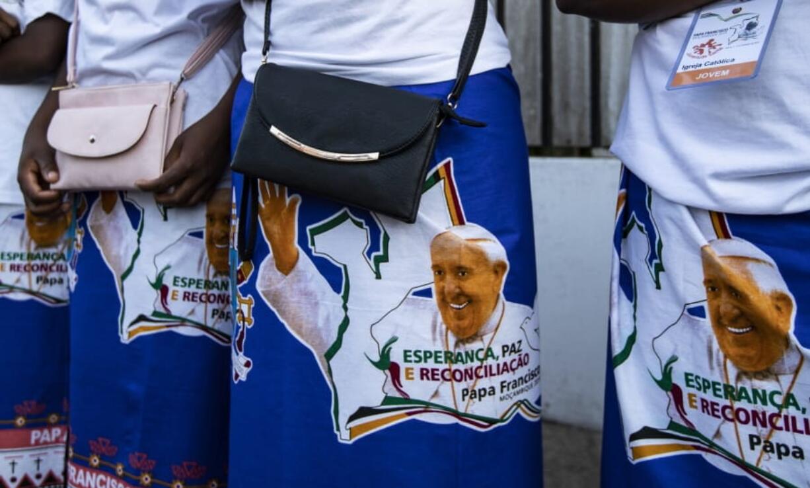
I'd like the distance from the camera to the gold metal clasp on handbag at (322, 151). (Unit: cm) 161.5 centimetres
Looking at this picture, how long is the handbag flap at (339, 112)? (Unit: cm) 21.2 centimetres
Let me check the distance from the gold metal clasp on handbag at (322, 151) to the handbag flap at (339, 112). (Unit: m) 0.051 metres
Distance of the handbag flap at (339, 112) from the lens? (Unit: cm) 162.2 centimetres
